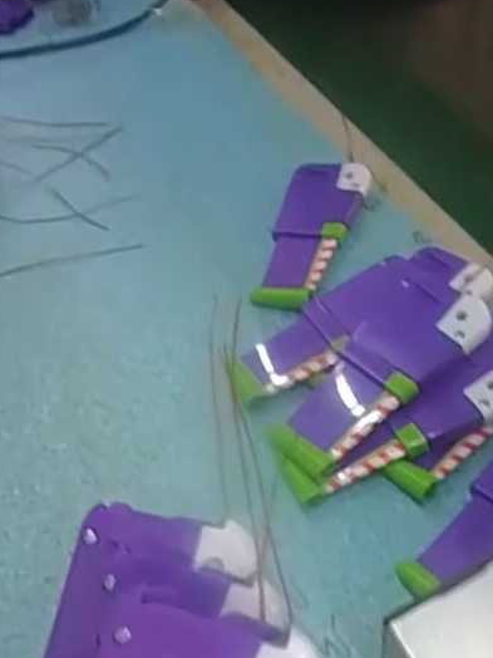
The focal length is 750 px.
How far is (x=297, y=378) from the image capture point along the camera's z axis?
38.8cm

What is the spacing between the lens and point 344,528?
0.347 meters

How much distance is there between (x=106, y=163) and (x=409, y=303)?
0.256 metres

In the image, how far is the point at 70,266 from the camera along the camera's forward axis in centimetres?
48.1

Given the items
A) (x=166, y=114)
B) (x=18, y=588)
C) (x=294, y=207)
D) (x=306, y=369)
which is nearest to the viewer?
(x=18, y=588)

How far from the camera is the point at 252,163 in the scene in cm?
52.1

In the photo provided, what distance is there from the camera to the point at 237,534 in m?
0.223

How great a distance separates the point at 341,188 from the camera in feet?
1.603

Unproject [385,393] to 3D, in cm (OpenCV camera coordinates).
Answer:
(6.7, 3.1, 35.7)

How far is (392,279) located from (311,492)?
0.419ft

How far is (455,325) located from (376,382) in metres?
0.050

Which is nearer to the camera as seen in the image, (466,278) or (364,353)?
(364,353)

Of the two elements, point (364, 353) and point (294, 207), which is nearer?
point (364, 353)

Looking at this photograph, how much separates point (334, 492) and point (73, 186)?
0.293 meters

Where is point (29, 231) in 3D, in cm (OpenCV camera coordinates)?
(-13.9, -6.3, 50.3)

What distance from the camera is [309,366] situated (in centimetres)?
38.9

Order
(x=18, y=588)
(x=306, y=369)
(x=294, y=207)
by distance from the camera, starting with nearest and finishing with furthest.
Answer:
1. (x=18, y=588)
2. (x=306, y=369)
3. (x=294, y=207)

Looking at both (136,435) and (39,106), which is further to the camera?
(39,106)

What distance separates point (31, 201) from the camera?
20.32 inches

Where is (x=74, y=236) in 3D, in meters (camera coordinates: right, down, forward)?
(-0.109, -0.059, 0.493)

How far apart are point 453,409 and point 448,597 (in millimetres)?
131

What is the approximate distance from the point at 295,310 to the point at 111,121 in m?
0.248

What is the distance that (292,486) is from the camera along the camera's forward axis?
35.0cm
